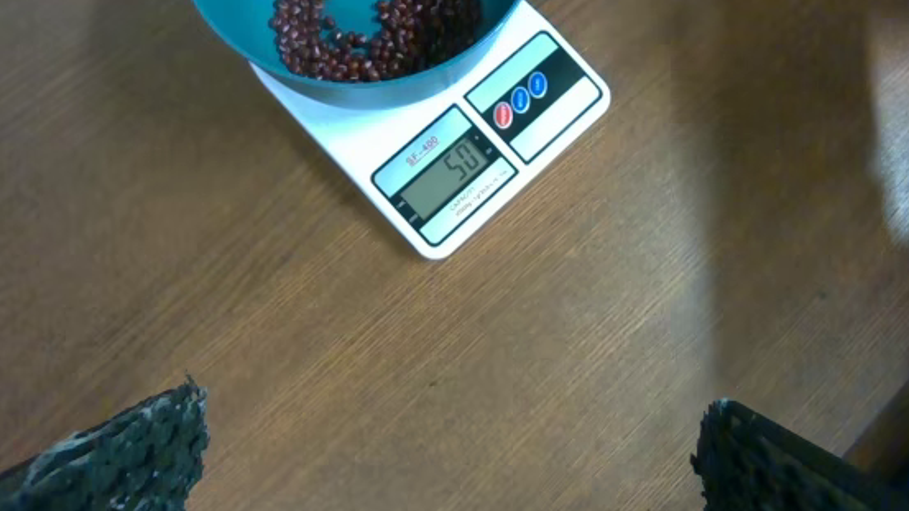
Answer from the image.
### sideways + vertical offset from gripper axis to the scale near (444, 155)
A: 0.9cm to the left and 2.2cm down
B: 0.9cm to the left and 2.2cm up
A

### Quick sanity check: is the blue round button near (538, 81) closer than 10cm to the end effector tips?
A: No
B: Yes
A

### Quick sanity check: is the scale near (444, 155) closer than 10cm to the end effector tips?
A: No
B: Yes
A

